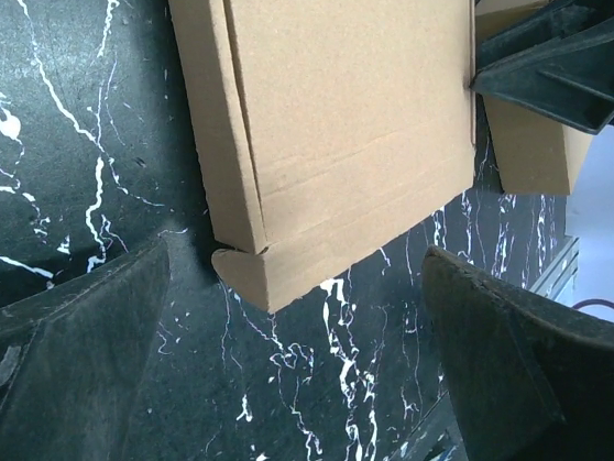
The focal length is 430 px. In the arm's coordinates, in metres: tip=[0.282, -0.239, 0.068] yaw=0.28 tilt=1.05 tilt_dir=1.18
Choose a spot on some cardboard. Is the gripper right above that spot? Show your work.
Cardboard: at (326, 45)
Spot straight below the gripper: (250, 244)
Offset right in the picture ≈ 0.036 m
Offset up in the picture ≈ 0.078 m
Picture right, in the arm's axes = (cos(yaw), sin(yaw)) = (cos(0.28), sin(0.28)) = (0.961, 0.276)
Picture up, in the arm's axes = (-sin(yaw), cos(yaw)) = (-0.276, 0.961)
Move = offset right × picture right + offset up × picture up = 0.036 × (0.961, 0.276) + 0.078 × (-0.276, 0.961) = (0.013, 0.085) m
Goal = tip + move = (0.282, -0.239) + (0.013, 0.085) = (0.295, -0.154) m
Length of the move = √(0.013² + 0.085²) = 0.086 m
Lined up (within 0.02 m)? 0.086 ≥ 0.02, so no
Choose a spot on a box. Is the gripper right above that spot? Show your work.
Box: at (539, 152)
Spot straight below the gripper: (250, 244)
Offset right in the picture ≈ 0.316 m
Offset up in the picture ≈ 0.032 m
Picture right, in the arm's axes = (cos(yaw), sin(yaw)) = (cos(0.28), sin(0.28)) = (0.961, 0.276)
Picture up, in the arm's axes = (-sin(yaw), cos(yaw)) = (-0.276, 0.961)
Move = offset right × picture right + offset up × picture up = 0.316 × (0.961, 0.276) + 0.032 × (-0.276, 0.961) = (0.295, 0.118) m
Goal = tip + move = (0.282, -0.239) + (0.295, 0.118) = (0.577, -0.121) m
Length of the move = √(0.295² + 0.118²) = 0.318 m
Lined up (within 0.02 m)? 0.318 ≥ 0.02, so no
